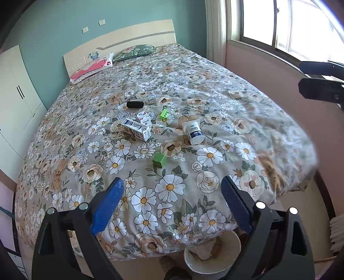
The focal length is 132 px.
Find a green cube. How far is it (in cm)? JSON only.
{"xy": [159, 160], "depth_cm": 38.2}
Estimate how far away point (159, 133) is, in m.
0.492
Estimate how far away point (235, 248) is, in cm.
40.7
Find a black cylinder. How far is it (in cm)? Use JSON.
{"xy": [135, 105], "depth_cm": 59.7}
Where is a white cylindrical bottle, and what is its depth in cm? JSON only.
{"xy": [193, 130], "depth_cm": 41.3}
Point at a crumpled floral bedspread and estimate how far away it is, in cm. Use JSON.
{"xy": [151, 204], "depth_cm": 32.2}
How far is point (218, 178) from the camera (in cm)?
34.3
